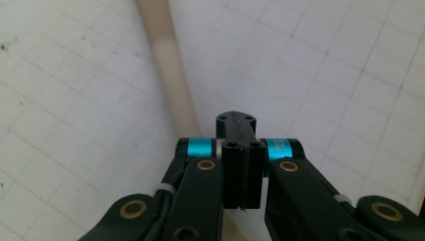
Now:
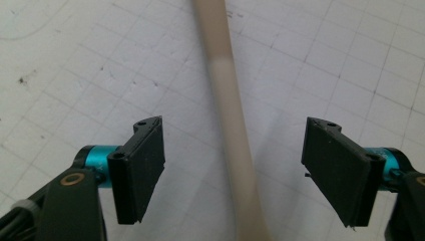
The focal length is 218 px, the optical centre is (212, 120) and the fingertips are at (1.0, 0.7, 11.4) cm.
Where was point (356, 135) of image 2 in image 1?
[339, 113]
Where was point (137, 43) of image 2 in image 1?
[121, 14]
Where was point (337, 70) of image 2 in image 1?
[325, 47]
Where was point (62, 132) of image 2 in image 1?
[41, 99]
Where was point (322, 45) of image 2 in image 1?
[311, 20]
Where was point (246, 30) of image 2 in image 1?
[233, 3]
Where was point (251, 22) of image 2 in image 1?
out of view
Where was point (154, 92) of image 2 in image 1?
[135, 63]
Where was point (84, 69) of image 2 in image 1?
[66, 38]
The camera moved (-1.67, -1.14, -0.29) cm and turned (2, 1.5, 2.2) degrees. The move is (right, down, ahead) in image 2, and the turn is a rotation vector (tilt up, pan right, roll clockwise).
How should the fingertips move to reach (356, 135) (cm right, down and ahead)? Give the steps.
In image 1: (339, 113)
Lens distortion: small
Without the rotation = (339, 113) rotated by (-2, -1.5, -2.2) degrees = (331, 116)
Disparity in x = 331 - 356 = -25 px
Pixels from centre = 331 - 212 = 119 px
Depth = (focal length * move right - pixels from centre * move ahead) / disparity = (218 * (-1.67) - 119 * (-0.29)) / (-25) = (-364.06 - (-34.51)) / (-25) = -329.55 / (-25) = 13.2 cm
Right of the camera = (x - centre x) * depth / focal length = (356 - 212) * 13.2 / 218 = 8.7 cm
Down from the camera = (y - centre y) * depth / focal length = (135 - 120) * 13.2 / 218 = 0.9 cm
From the fingertips = (right, down, depth) - fingertips = (8.7, 0.9, 13.2) - (1.0, 0.7, 11.4) = (7.7, 0.2, 1.8) cm
If I closed now, would that point be between the fingertips? no
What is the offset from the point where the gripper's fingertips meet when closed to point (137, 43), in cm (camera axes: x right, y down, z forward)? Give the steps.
In image 1: (121, 14)
Lens distortion: small
Without the rotation = (121, 14) rotated by (-2, -1.5, -2.2) degrees = (112, 26)
Disparity in x = 112 - 137 = -25 px
Pixels from centre = 112 - 212 = -100 px
Depth = (focal length * move right - pixels from centre * move ahead) / disparity = (218 * (-1.67) - (-100) * (-0.29)) / (-25) = (-364.06 - 29) / (-25) = -393.06 / (-25) = 15.7 cm
Right of the camera = (x - centre x) * depth / focal length = (137 - 212) * 15.7 / 218 = -5.4 cm
Down from the camera = (y - centre y) * depth / focal length = (43 - 120) * 15.7 / 218 = -5.5 cm
From the fingertips = (right, down, depth) - fingertips = (-5.4, -5.5, 15.7) - (1.0, 0.7, 11.4) = (-6.4, -6.2, 4.3) cm
If I closed now, would that point be between the fingertips? no
